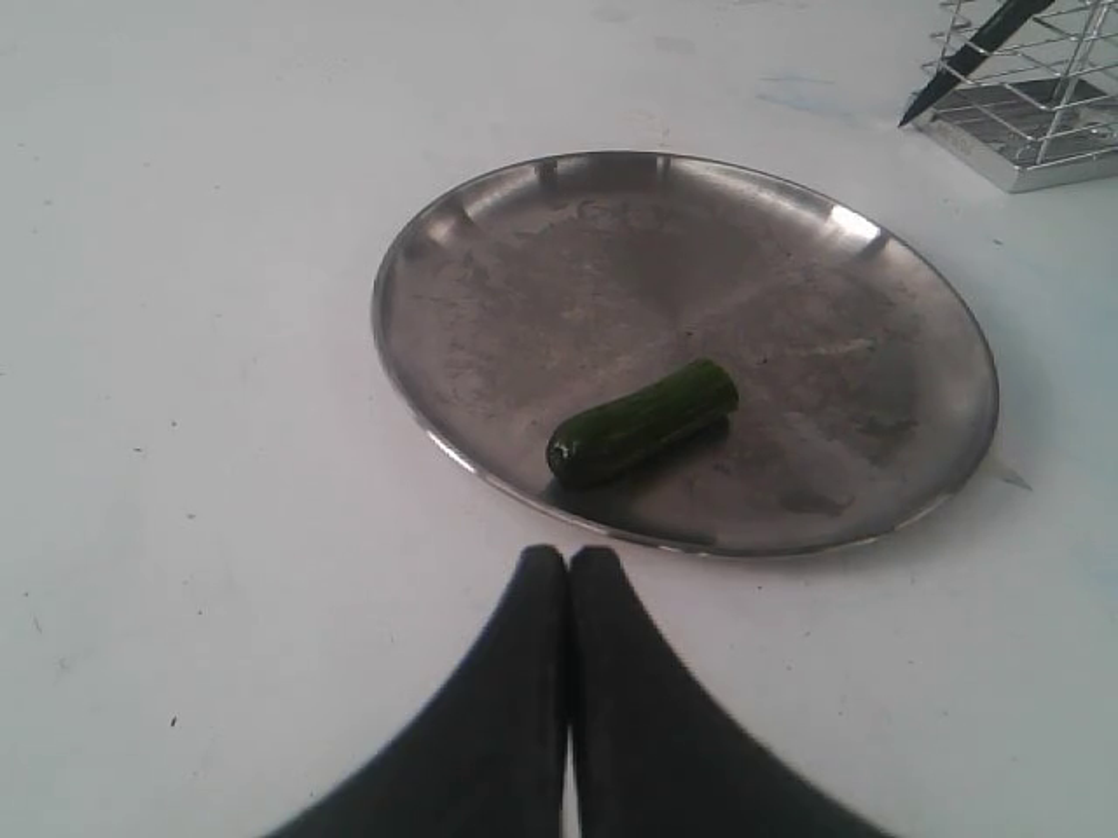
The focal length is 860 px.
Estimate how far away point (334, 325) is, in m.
0.359
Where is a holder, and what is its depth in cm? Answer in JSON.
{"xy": [1031, 98], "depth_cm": 59.3}
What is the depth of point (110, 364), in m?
0.336
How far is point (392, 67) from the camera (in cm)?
56.8
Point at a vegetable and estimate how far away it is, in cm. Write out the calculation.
Location: (640, 423)
Edge pixels: (627, 394), (657, 460)
Apparent span = sqrt((657 - 627)^2 + (460 - 394)^2) = 72 px
True span ≈ 2.7 cm
Distance from the camera = focal length * true span / apparent span = 860 * 2.7 / 72 = 32.2 cm
